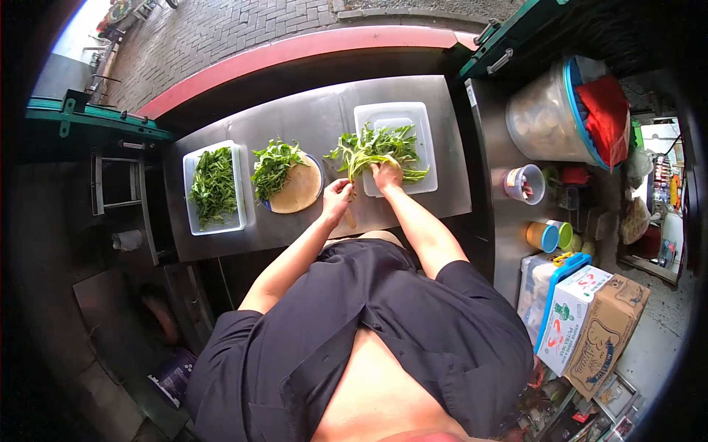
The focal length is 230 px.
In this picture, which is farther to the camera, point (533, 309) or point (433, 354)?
point (533, 309)

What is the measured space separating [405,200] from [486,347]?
1.508 feet

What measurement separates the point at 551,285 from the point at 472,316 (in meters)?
0.695

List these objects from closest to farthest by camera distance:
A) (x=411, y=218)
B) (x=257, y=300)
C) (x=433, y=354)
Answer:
(x=433, y=354) < (x=257, y=300) < (x=411, y=218)

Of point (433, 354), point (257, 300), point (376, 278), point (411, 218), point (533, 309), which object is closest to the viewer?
point (433, 354)

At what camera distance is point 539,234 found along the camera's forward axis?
2.417 ft

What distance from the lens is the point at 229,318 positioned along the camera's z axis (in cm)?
30.8

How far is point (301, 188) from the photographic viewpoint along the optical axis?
0.813m

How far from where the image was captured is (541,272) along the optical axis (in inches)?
26.59

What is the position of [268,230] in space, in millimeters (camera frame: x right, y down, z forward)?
(-337, 38, 826)

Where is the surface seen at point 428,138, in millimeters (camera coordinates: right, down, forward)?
(271, -307, 786)

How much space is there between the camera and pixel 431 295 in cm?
28.9

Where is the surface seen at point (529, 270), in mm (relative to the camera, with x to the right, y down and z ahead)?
(753, 219, 753)

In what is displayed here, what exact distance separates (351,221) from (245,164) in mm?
500

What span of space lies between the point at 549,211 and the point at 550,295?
0.436 meters

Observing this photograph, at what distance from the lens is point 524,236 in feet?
2.629

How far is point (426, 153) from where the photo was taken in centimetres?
79.1

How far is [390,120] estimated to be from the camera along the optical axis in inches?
30.66

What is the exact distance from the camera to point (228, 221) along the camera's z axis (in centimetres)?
82.6

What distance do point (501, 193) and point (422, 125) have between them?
414 millimetres

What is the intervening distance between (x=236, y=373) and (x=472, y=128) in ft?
4.057

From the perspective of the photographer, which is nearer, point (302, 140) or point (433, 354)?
point (433, 354)
